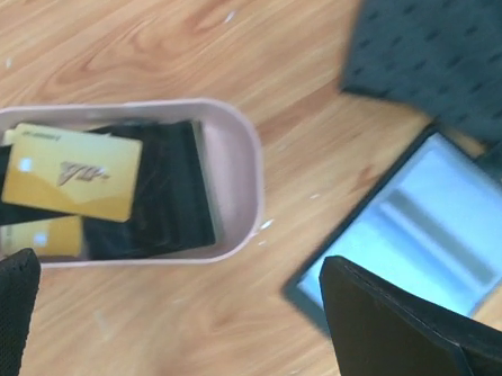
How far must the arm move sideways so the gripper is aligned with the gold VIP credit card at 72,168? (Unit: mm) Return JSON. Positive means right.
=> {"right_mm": -75}
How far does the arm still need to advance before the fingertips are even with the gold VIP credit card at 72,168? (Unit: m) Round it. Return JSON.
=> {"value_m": 0.14}
